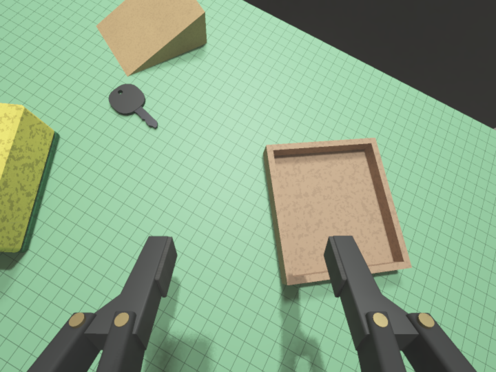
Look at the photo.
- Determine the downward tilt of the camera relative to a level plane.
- 73 deg
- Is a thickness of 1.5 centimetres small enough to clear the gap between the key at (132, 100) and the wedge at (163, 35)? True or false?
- false
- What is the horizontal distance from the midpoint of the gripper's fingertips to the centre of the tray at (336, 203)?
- 7.8 centimetres
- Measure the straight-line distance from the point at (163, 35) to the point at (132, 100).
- 6.2 centimetres
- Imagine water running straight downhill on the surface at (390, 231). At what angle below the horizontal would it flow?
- 90 deg
